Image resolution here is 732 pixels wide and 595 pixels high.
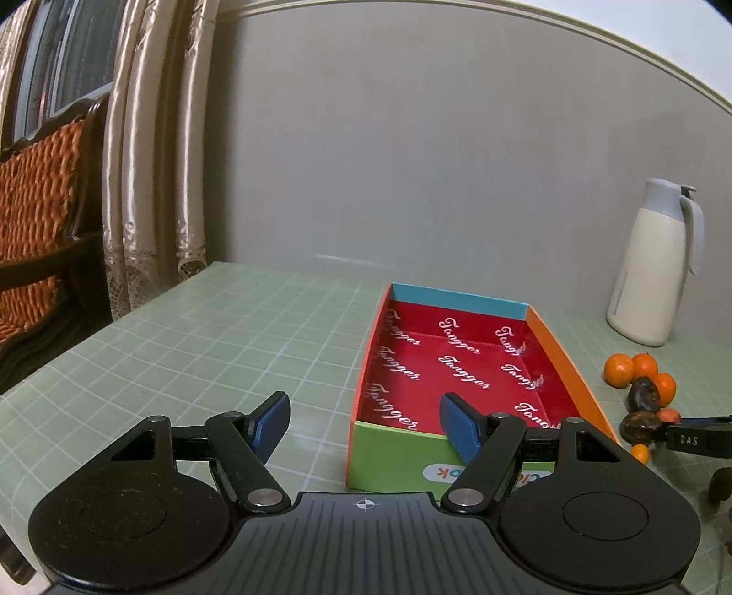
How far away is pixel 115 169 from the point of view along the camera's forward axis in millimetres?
447

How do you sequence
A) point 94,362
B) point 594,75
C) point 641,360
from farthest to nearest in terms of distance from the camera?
point 594,75
point 641,360
point 94,362

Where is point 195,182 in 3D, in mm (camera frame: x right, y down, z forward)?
(-312, -245, 538)

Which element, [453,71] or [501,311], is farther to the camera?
[453,71]

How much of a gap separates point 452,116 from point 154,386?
0.557m

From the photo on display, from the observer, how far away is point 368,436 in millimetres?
167

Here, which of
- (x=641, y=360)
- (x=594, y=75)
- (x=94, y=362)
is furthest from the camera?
(x=594, y=75)

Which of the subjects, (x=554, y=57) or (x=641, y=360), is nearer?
(x=641, y=360)

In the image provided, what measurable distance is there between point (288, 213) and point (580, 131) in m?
0.550

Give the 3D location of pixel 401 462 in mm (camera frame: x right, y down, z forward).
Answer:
(19, 79, 171)

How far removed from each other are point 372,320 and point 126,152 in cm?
51.4

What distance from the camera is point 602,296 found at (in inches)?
20.73

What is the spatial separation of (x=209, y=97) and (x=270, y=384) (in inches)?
23.90

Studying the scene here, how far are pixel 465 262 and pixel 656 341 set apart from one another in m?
0.364

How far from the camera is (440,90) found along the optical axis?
0.467m

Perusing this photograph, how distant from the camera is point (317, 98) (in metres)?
0.509

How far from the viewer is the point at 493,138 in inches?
18.89

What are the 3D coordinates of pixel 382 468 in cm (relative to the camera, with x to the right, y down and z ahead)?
(0.9, 8.4, 17.5)

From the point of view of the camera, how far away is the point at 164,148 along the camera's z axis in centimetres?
49.7

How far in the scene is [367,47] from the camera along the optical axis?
1.498 feet

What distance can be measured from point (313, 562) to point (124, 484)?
46 mm

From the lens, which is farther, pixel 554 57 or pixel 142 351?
pixel 554 57

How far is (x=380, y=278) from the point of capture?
609mm
